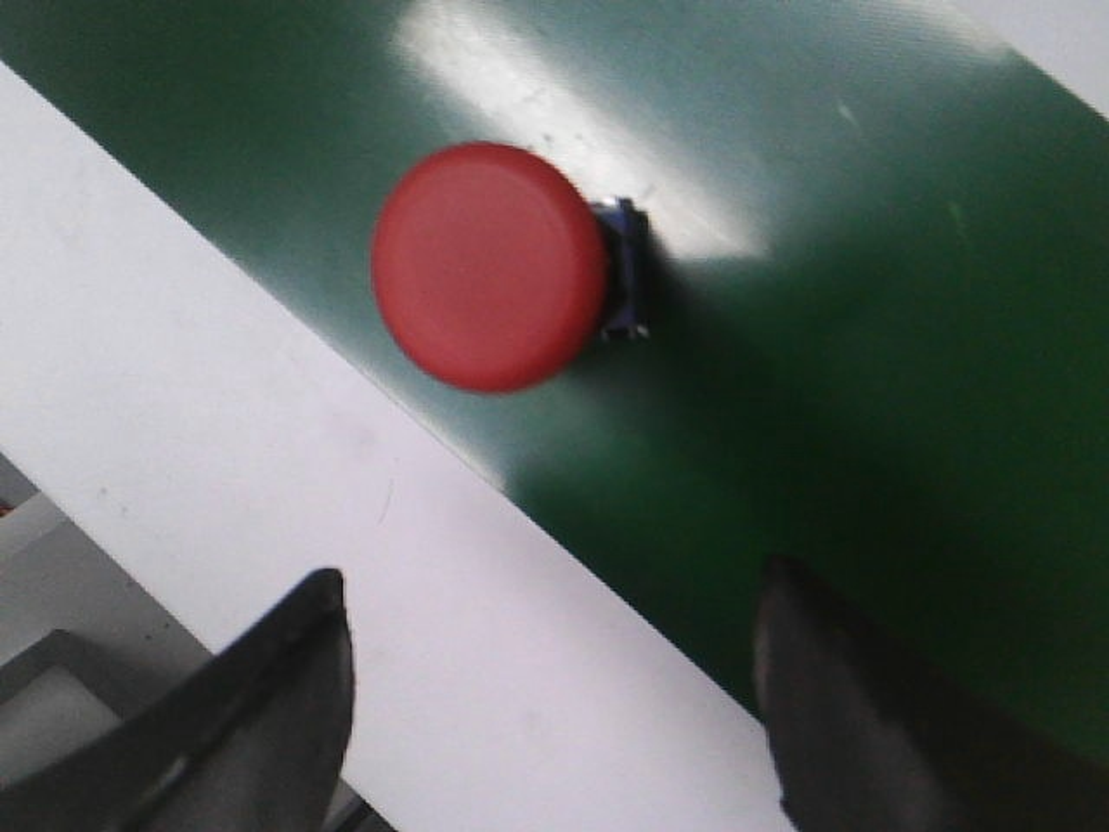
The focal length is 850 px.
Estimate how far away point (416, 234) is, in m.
0.14
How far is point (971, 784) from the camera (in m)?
0.07
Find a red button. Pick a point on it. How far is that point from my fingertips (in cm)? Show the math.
Where the fingertips would meet: at (571, 630), depth ≈ 11.7 cm
Red button: at (487, 252), depth ≈ 13.4 cm
Forward = object depth − fingertip depth = 13.4 − 11.7 = 1.7 cm
Right of the fingertips ≈ -1.3 cm
Down from the fingertips ≈ -5.4 cm
Straight-line distance = √(forward² + right² + down²) = √(1.7² + (-1.3)² + (-5.4)²) = 5.8 cm
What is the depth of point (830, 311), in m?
0.19
